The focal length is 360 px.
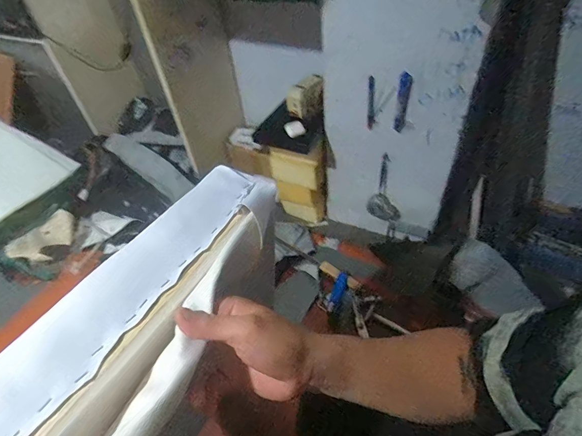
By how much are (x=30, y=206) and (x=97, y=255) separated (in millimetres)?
407

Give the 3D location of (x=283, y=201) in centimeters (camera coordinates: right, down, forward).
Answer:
(-2.5, -5.2, 112.7)

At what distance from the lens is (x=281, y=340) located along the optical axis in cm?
30.5

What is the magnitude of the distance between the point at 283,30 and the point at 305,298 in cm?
69.3

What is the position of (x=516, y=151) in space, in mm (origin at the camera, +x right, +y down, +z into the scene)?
(500, -147, 812)

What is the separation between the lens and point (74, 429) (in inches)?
10.23

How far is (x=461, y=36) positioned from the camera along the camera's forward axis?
668 millimetres

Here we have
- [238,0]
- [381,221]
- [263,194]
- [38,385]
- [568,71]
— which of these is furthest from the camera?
[381,221]

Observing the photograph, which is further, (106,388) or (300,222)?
(300,222)

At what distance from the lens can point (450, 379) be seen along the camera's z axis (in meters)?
0.37

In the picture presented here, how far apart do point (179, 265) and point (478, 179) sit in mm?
796

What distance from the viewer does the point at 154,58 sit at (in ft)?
3.11

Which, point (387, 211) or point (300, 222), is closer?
point (387, 211)

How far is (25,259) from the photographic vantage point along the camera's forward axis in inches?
44.80

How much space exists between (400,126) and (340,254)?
1.321ft

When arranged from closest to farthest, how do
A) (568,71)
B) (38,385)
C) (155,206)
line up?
(38,385) → (568,71) → (155,206)

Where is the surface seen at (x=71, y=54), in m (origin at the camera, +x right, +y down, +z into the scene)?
(-0.732, -0.546, 1.193)

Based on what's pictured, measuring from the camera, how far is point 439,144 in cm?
84.3

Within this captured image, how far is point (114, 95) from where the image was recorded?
1.34 meters

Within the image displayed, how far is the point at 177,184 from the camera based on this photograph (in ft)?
3.84

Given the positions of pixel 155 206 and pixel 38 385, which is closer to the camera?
pixel 38 385

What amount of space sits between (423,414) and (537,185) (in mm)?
748

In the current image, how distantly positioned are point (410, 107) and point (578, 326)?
61.6 centimetres
